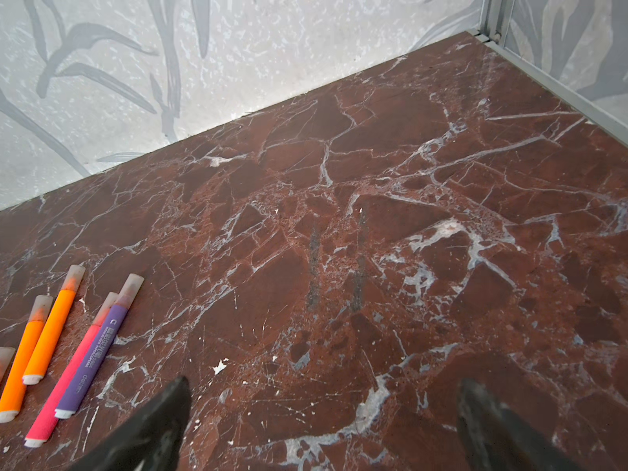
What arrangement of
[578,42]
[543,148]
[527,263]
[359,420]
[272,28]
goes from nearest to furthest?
[359,420]
[527,263]
[543,148]
[578,42]
[272,28]

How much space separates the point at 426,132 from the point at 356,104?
124mm

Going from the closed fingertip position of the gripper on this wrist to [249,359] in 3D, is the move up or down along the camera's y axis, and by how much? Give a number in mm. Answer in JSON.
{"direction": "down", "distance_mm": 50}

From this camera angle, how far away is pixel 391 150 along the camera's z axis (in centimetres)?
32.2

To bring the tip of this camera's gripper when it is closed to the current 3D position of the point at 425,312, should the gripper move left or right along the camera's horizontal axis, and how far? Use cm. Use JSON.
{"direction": "right", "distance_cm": 8.8}

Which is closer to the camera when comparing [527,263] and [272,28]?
[527,263]

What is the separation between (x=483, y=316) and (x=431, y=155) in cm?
17.7

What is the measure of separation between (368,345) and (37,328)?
0.38 metres

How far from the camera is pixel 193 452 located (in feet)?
0.67

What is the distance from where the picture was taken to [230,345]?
243mm

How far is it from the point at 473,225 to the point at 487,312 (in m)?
0.08

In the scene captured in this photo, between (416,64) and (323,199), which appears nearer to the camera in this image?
(323,199)

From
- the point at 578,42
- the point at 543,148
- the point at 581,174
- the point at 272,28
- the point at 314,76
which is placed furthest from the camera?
the point at 314,76

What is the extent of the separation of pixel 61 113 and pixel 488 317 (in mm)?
689

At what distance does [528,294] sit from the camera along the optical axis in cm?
19.5

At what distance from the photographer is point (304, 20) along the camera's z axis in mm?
425

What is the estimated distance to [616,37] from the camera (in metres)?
0.29

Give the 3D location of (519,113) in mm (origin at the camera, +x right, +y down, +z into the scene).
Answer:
(234, -130, 296)

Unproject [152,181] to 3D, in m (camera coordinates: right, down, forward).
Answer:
(-0.265, -0.082, 0.444)

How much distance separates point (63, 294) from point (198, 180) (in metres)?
0.21

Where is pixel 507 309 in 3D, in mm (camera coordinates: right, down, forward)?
(145, 52, 194)

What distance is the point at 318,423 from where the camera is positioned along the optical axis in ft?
0.62

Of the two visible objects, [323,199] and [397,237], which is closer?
[397,237]

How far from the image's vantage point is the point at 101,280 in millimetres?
345

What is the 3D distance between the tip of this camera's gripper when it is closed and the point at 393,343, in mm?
129

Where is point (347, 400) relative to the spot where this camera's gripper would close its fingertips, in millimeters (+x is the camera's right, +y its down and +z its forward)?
(23, 62, 99)

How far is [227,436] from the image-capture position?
0.20 metres
